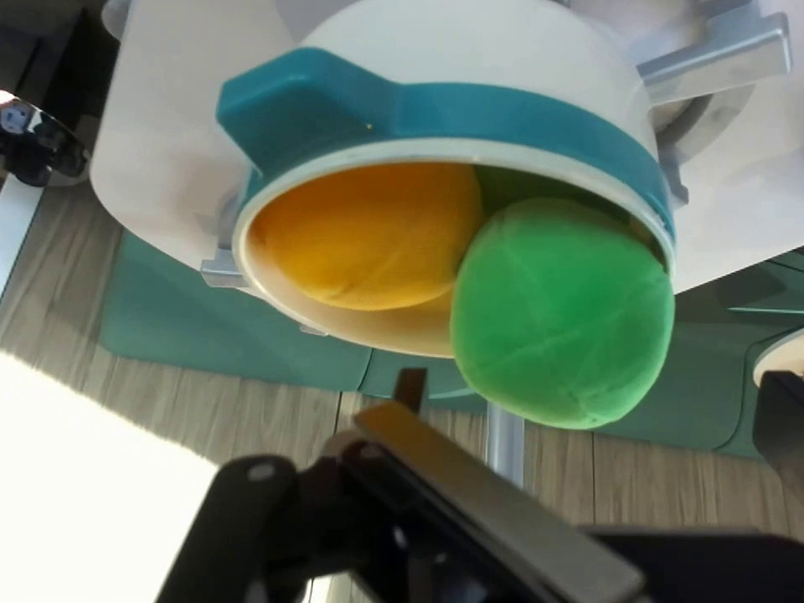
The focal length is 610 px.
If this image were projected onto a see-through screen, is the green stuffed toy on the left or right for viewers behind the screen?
left

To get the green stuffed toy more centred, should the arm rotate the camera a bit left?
no

